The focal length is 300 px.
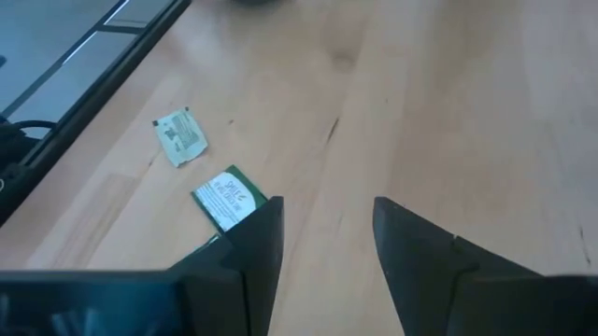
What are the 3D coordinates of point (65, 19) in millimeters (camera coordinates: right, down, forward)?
(-1587, -1011, 2066)

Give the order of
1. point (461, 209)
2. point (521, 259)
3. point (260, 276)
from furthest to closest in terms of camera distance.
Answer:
point (461, 209) → point (521, 259) → point (260, 276)

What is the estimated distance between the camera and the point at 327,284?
0.182 metres

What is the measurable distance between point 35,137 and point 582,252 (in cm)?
42.1

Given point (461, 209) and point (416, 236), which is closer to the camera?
point (416, 236)

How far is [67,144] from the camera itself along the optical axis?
0.279m

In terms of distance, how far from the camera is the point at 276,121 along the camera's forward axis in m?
0.259

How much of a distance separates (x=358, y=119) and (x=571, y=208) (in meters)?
0.151

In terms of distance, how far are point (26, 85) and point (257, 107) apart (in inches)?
82.29

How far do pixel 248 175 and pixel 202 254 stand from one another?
16.7 cm

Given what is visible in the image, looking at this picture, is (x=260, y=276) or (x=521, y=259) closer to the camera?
(x=260, y=276)

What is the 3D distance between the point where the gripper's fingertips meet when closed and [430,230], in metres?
0.038

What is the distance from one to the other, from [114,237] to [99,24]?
2.296 m

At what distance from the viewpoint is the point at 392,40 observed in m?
0.300

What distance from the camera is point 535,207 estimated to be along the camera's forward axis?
19.1cm

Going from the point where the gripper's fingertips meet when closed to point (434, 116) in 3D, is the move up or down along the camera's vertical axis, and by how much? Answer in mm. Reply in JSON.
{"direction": "up", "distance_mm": 59}

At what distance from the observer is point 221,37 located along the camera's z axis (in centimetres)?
34.0

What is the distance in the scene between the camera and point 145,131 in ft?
0.895

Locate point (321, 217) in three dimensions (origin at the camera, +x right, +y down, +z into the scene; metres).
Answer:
(0.016, 0.034, 0.206)

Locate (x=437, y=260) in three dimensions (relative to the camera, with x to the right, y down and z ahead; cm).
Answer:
(3.1, 2.1, 6.7)

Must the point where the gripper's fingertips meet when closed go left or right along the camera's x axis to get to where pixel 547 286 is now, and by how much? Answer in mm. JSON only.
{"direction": "right", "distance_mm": 24}

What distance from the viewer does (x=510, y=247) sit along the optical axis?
0.592 ft

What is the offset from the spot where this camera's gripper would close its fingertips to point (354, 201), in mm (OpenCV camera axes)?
(29, 5, 101)

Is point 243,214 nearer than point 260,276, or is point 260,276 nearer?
point 260,276

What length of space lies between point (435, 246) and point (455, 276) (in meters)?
0.010

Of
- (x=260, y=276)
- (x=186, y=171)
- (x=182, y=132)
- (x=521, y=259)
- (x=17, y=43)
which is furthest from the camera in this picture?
(x=17, y=43)

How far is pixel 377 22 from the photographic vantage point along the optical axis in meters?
0.319
